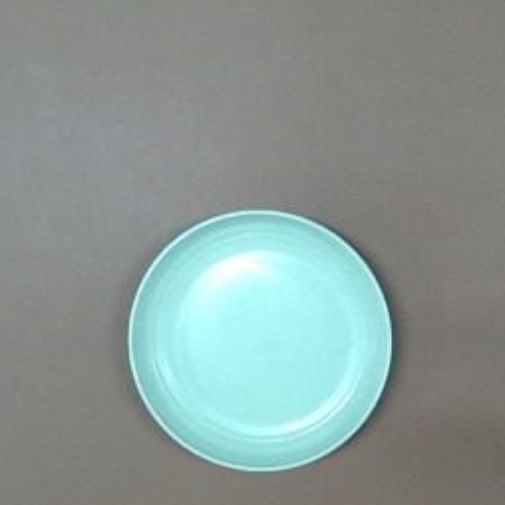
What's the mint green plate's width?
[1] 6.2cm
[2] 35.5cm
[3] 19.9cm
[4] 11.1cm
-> [3] 19.9cm
